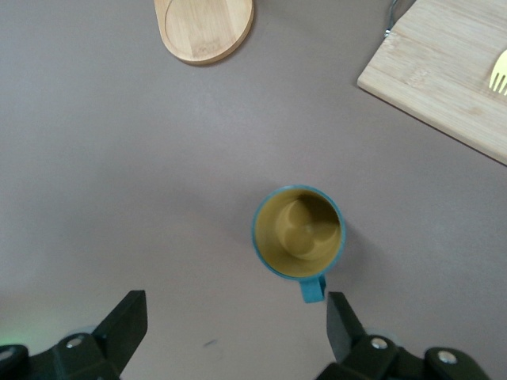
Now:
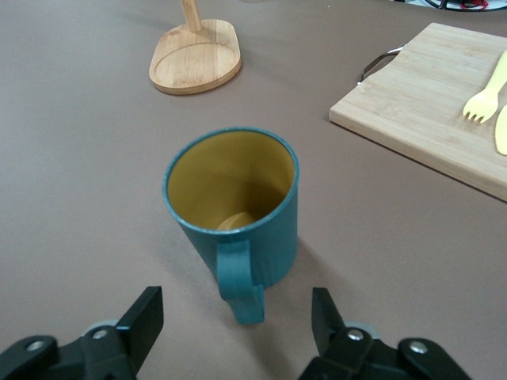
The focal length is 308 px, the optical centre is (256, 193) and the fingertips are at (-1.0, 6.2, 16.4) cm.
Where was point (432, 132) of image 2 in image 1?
[457, 103]
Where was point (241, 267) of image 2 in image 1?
[316, 294]
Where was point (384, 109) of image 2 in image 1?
[412, 75]
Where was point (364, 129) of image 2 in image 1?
[392, 101]
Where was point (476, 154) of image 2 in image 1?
[493, 127]
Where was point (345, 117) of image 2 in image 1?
[373, 89]
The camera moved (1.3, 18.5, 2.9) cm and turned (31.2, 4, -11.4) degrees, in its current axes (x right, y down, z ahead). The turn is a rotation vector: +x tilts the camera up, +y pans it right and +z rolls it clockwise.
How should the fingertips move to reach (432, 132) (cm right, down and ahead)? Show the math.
Same point in image 1: (457, 103)
Lens distortion: small
Corrected for the turn = (457, 103) rotated by (-31.2, -4, 11.4) degrees = (429, 314)
Shift in y = 314 - 132 = 182 px
Pixels from centre = 314 - 193 = 121 px
Depth = (focal length * move down - pixels from centre * move ahead) / shift = (308 * 18.5 - 121 * 2.9) / 182 = (5698 - 350.9) / 182 = 5347.1 / 182 = 29.4 cm
Right of the camera ≈ 17.1 cm
Down from the camera ≈ -5.9 cm
Offset = (right, down, depth) - fingertips = (17.1, -5.9, 29.4) - (-1.0, 6.2, 16.4) = (18.1, -12.1, 13.0) cm
Would closing now pinch that exact spot? no
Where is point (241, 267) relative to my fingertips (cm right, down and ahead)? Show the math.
Same point in image 1: (316, 294)
Lens distortion: small
Corrected for the turn = (316, 294) rotated by (-31.2, -4, 11.4) degrees = (263, 562)
Shift in y = 562 - 267 = 295 px
Pixels from centre = 562 - 193 = 369 px
Depth = (focal length * move down - pixels from centre * move ahead) / shift = (308 * 18.5 - 369 * 2.9) / 295 = (5698 - 1070.1) / 295 = 4627.9 / 295 = 15.7 cm
Right of the camera = (x - centre x) * depth / focal length = (241 - 256) * 15.7 / 308 = -0.8 cm
Down from the camera = (y - centre y) * depth / focal length = (267 - 193) * 15.7 / 308 = 3.8 cm
Offset = (right, down, depth) - fingertips = (-0.8, 3.8, 15.7) - (-1.0, 6.2, 16.4) = (0.2, -2.4, -0.7) cm
Would closing now pinch that exact spot? no
